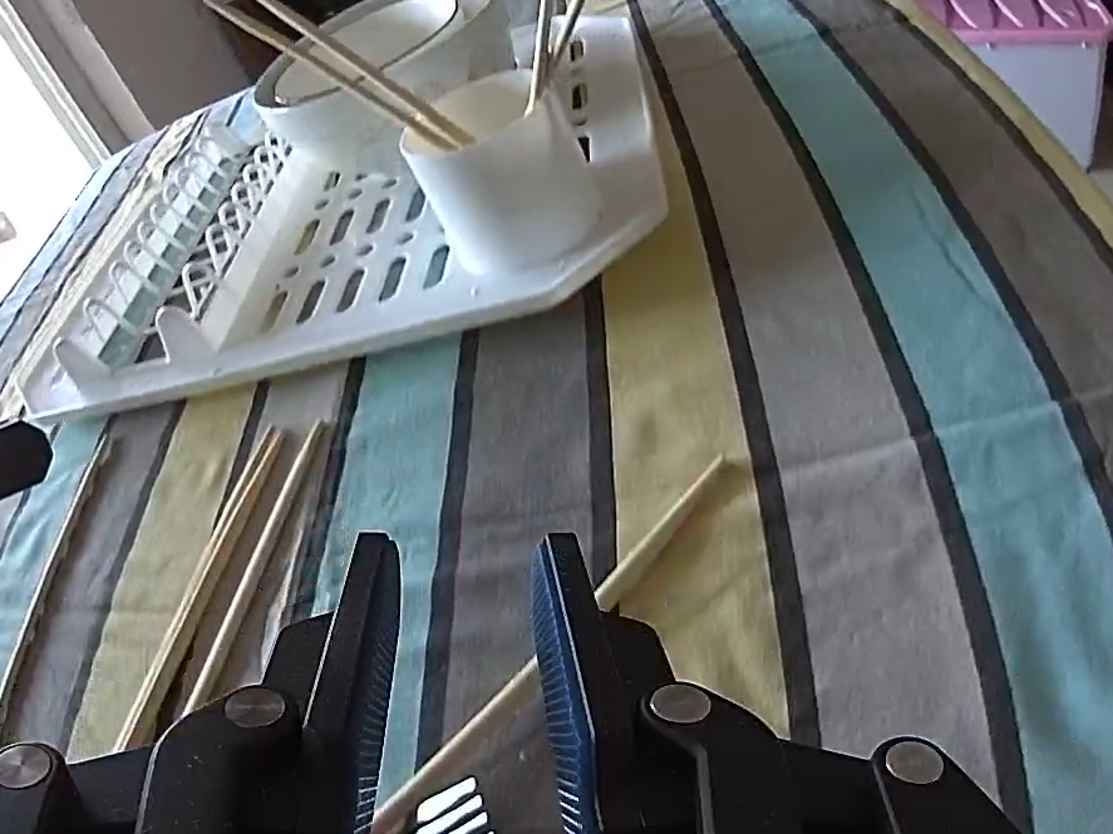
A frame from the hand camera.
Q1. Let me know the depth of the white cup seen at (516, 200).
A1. That's 291 mm.

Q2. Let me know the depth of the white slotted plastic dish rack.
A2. That's 415 mm.

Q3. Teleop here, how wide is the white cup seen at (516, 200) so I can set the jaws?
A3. Around 63 mm across.

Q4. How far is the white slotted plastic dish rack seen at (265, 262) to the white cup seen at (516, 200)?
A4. About 179 mm apart.

